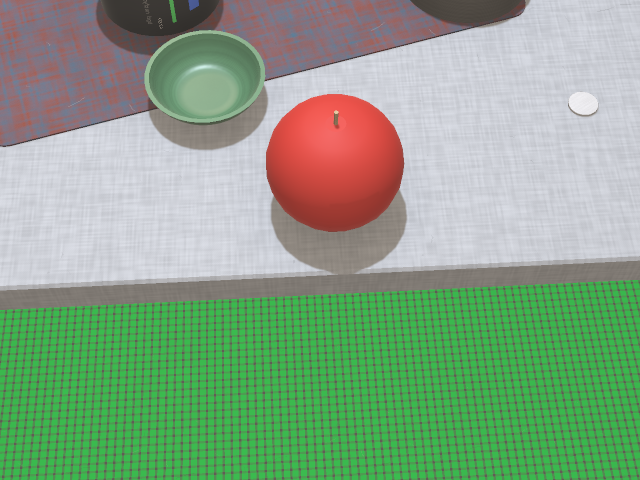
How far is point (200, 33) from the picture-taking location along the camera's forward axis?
27.24 inches

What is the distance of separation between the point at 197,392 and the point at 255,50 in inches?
30.87

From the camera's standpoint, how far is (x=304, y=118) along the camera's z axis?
1.932 feet

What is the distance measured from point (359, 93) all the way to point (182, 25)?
0.133 m

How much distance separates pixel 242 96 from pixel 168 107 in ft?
0.164

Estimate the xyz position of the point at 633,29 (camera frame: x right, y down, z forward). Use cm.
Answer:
(22.3, -15.0, 72.6)

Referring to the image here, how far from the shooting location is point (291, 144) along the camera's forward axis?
0.584 metres

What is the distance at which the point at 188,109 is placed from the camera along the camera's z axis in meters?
0.679

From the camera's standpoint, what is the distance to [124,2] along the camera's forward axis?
2.259 feet

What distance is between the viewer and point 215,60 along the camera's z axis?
69.9 centimetres

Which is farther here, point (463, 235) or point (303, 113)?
point (463, 235)

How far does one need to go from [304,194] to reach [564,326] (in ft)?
3.069

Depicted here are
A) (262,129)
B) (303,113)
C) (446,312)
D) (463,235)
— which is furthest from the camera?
(446,312)

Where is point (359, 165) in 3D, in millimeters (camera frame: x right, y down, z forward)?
(22, -42, 577)

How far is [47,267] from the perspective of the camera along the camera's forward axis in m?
0.621

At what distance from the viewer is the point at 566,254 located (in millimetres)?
627

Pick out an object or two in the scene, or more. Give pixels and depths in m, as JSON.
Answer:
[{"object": "bowl", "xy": [204, 77], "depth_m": 0.694}]

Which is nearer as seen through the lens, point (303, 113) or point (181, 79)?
point (303, 113)
